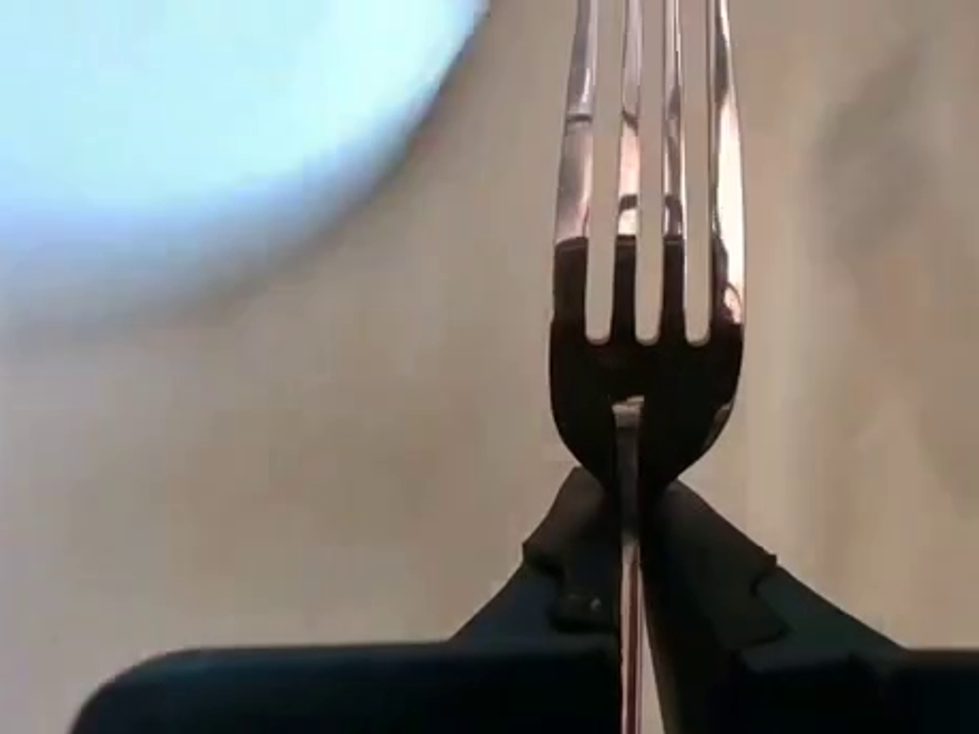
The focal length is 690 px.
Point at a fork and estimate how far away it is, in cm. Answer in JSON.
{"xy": [645, 393], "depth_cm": 8.8}
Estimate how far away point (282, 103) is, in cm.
16.8
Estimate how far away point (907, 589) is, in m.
0.272
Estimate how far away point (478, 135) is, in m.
0.196
